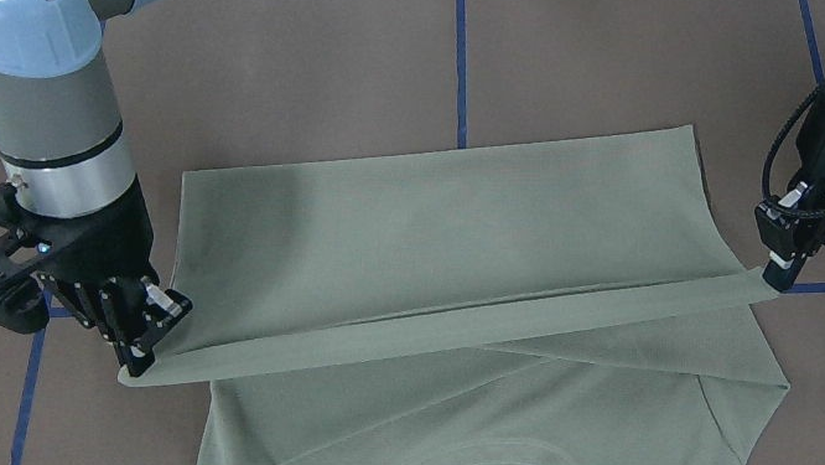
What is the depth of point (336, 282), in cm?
81.1
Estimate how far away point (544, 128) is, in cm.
91.8
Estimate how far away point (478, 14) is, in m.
0.97
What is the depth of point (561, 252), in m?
0.84
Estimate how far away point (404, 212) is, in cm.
85.4
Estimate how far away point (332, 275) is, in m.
0.82
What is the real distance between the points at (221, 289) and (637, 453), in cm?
41.1
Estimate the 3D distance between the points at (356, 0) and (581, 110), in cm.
29.0
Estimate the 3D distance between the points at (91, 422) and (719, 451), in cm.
56.9
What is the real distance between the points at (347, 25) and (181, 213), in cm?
27.7
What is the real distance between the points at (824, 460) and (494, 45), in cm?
54.1
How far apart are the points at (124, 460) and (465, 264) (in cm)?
34.8
